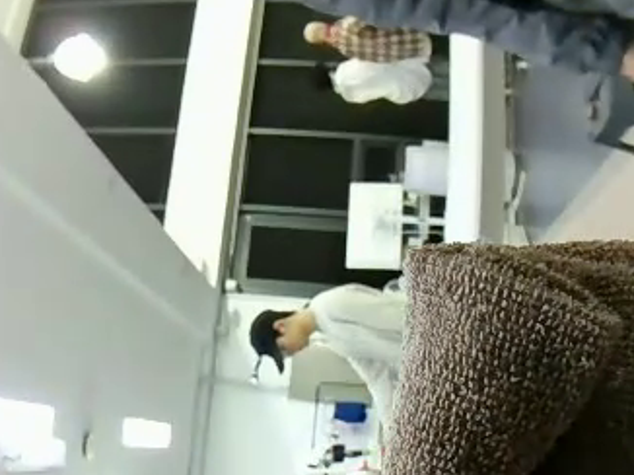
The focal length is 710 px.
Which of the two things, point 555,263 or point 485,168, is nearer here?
point 555,263

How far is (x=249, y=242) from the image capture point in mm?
6201

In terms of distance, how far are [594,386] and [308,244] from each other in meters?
6.103

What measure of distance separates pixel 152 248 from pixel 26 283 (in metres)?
1.693

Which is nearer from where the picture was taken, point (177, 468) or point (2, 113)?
point (2, 113)

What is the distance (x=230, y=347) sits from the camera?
573.5cm

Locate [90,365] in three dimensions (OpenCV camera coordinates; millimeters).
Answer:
(-1172, 642, 3498)

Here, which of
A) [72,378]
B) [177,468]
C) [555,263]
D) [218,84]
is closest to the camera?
[555,263]

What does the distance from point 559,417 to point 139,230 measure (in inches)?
168.36

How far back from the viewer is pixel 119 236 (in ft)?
12.792

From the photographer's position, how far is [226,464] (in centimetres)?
536.7

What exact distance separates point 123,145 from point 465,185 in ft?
14.539

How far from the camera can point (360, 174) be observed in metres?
6.310

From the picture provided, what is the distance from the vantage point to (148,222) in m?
4.393

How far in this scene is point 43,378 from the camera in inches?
116.65

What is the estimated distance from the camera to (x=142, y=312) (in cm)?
431.2

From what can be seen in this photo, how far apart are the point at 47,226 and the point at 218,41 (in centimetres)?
360.5

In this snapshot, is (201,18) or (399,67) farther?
(201,18)

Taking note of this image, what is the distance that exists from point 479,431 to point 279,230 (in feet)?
20.138

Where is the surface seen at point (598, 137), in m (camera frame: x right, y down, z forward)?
(0.870, -0.329, 2.088)

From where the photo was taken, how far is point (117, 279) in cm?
388.6

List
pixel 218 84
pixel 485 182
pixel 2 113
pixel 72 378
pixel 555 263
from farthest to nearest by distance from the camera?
pixel 218 84
pixel 72 378
pixel 2 113
pixel 485 182
pixel 555 263

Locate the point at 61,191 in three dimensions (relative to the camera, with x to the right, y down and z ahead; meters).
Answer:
(-1.180, -0.234, 3.158)
